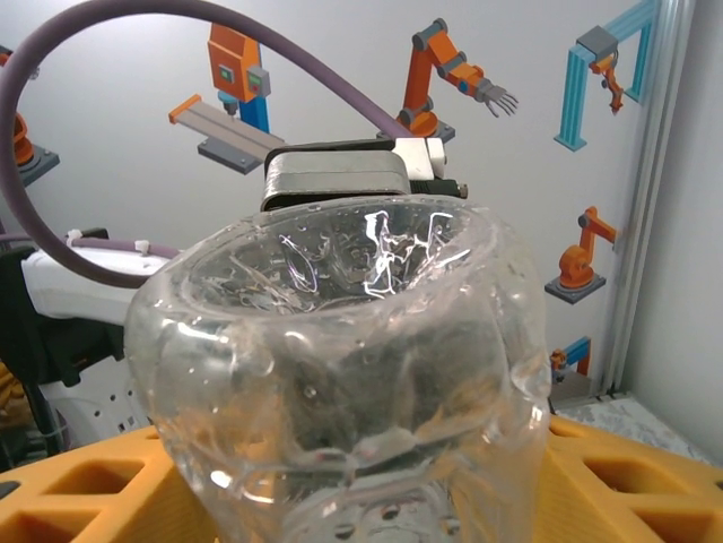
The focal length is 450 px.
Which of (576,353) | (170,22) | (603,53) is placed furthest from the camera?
(576,353)

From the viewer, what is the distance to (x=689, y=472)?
66 millimetres

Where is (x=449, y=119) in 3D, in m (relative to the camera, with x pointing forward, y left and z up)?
(0.689, -0.134, 0.234)

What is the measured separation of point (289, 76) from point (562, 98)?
0.428 metres

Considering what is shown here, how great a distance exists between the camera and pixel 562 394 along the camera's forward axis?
0.922 m

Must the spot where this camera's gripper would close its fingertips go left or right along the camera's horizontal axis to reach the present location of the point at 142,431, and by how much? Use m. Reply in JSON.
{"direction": "left", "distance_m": 0.041}

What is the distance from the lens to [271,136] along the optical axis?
651mm

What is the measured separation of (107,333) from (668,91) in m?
0.854

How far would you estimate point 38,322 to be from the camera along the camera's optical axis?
370mm

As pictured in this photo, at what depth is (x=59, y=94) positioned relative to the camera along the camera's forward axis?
58.9 cm

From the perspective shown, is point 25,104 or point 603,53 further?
point 603,53

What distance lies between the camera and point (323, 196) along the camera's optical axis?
4.80 inches

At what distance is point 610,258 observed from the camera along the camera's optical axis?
32.37 inches

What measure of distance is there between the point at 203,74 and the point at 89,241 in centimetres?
35.7

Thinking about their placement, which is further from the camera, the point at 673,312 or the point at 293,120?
the point at 673,312

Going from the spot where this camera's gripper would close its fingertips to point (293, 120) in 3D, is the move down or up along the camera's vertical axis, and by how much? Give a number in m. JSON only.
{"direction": "up", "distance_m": 0.253}

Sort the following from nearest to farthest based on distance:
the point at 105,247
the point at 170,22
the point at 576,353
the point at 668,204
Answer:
the point at 105,247, the point at 170,22, the point at 668,204, the point at 576,353

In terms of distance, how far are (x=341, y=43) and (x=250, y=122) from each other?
171mm

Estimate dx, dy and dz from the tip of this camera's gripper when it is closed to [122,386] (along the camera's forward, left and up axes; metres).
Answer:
(0.343, 0.238, -0.080)

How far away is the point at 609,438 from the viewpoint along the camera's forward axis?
7.7cm

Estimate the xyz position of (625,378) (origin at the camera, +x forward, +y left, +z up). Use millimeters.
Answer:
(917, -545, -224)

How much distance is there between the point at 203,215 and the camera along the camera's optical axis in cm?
67.2

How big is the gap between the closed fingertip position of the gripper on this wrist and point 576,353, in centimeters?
91.4

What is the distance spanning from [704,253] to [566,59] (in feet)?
1.293

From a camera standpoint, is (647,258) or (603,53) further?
(647,258)

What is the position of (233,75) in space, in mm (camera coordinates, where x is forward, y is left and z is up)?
(615, 180, 271)

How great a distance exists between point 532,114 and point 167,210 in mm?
586
